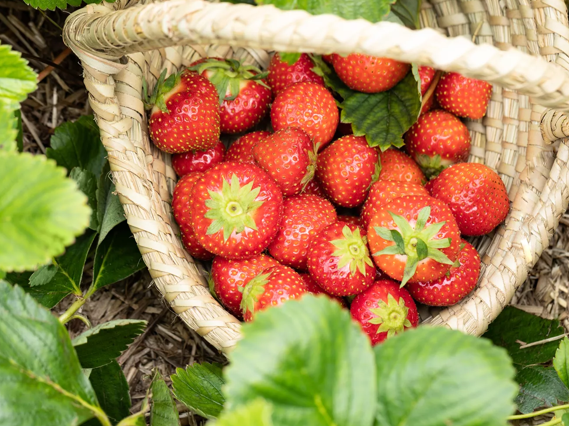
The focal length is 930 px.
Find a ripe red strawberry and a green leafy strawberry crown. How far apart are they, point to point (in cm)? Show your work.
Ripe red strawberry: at (236, 209), depth ≈ 39.8 cm
Green leafy strawberry crown: at (414, 241), depth ≈ 39.5 cm
Offset across the image ≈ 7.7 cm
Depth offset = 39.8 - 39.5 = 0.3 cm
Straight-line distance = √(offset across the image² + depth offset²) = √(7.7² + 0.3²) = 7.7 cm
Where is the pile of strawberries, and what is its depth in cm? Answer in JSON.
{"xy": [326, 187], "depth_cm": 44.2}
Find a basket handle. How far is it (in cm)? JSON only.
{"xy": [344, 38], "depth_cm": 31.1}
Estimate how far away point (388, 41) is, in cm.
31.1
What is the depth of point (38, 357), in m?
0.304
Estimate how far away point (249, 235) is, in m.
0.402
